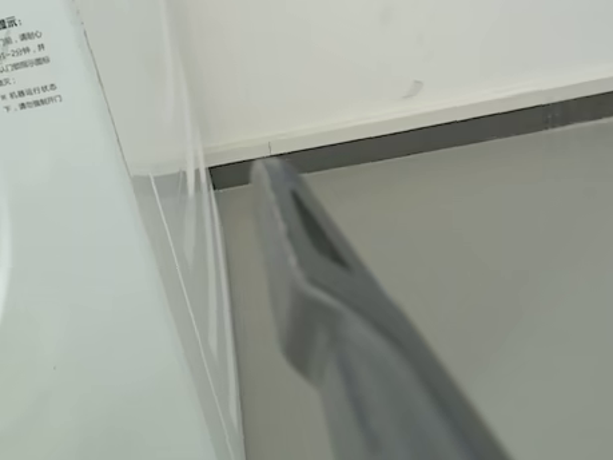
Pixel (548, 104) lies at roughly one hundred four centimetres from the camera.
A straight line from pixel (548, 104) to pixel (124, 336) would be eighty-two centimetres long.
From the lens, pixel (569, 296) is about eighty-three centimetres away.
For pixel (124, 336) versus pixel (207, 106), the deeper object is pixel (207, 106).
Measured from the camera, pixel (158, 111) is forty-nine centimetres away.
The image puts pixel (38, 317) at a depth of thirty-eight centimetres.
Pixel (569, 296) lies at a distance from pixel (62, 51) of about sixty-nine centimetres.
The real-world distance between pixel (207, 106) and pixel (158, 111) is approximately fifty-one centimetres.
